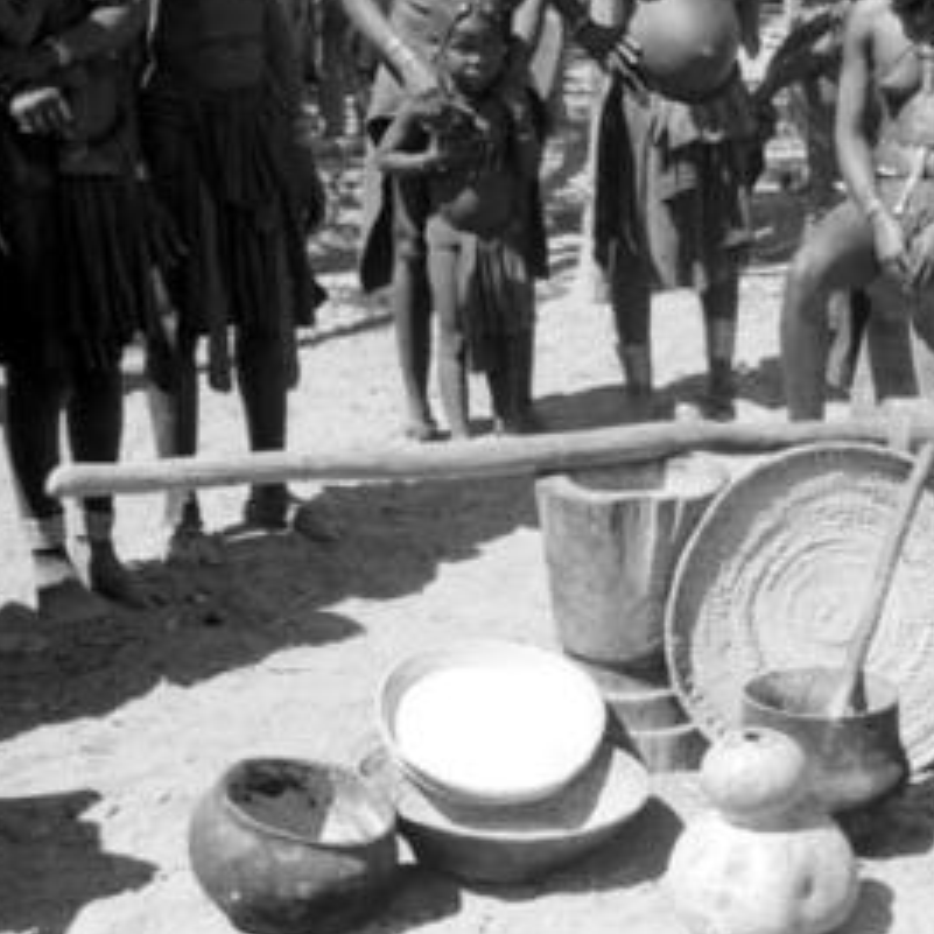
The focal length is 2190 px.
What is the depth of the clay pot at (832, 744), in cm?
437.9
